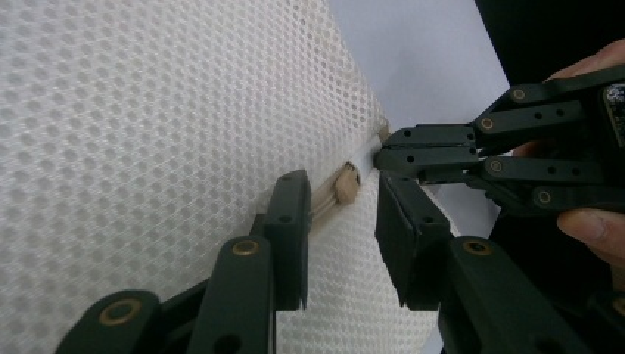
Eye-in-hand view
Find the depth of the point at (435, 136). I need it in mm. A rough figure will do. -> 139
Tell me the distance between the point at (105, 121) and the point at (435, 136). I need it in mm. A rough figure will do. -> 122
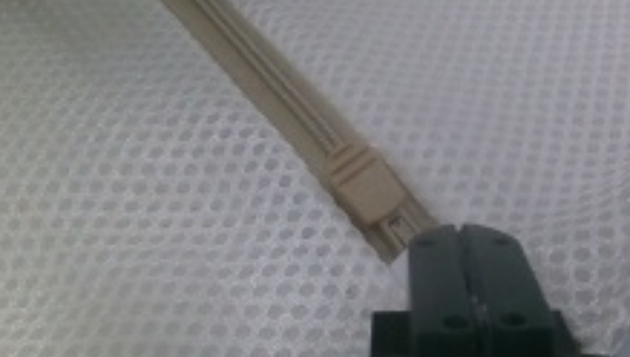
Find the depth of the point at (536, 228). I need it in mm. A rough figure will do. -> 100
Tell me the distance between the point at (582, 113) and the point at (329, 136). I need it in mm. A rough figure will do. -> 53
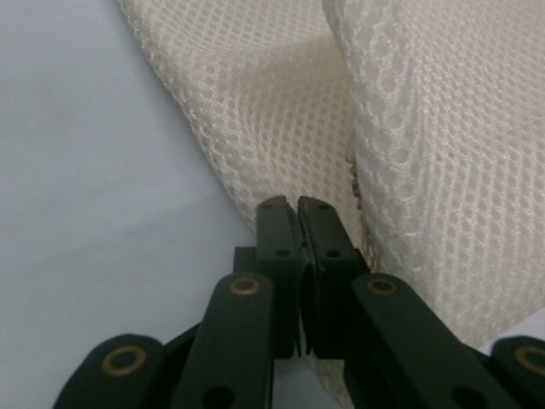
Find the depth of the point at (21, 368). I need it in mm. A rough figure will do. -> 105
Tell me the distance between the point at (21, 368) and the point at (53, 333). I need it in mm. A rough figure will do. -> 12
